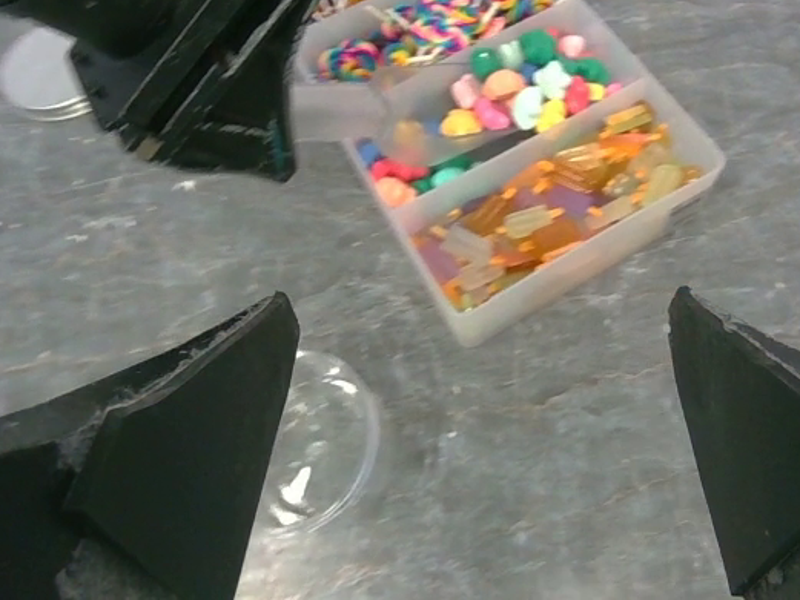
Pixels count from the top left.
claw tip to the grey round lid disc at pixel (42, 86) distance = 45.0 centimetres.
